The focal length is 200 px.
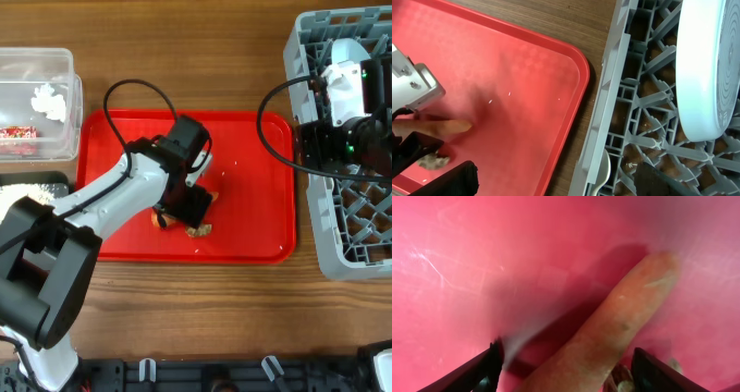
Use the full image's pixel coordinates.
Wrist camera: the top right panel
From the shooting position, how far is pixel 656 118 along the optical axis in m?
0.277

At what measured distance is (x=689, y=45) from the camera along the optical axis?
5.87 inches

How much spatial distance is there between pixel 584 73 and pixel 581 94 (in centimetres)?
3.4

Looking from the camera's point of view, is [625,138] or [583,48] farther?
[583,48]

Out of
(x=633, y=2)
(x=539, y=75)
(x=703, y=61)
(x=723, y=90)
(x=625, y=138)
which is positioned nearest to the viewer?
(x=703, y=61)

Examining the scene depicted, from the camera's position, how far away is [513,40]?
325 mm

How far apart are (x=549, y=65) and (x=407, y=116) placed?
23.7 cm

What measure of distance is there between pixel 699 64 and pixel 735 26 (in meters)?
0.087

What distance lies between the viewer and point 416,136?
233mm

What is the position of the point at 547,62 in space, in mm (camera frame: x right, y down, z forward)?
(-30, -56, 319)

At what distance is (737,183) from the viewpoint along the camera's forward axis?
0.272m

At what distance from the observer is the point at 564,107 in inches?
12.12

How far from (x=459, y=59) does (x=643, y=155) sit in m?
0.319

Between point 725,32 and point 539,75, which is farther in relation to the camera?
point 539,75

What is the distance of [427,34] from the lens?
0.330 metres

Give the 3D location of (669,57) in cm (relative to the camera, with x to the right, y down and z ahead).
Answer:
(13.8, -5.4, 27.4)

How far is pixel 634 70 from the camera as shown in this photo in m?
0.303

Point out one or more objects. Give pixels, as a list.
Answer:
- white spoon (602, 172)
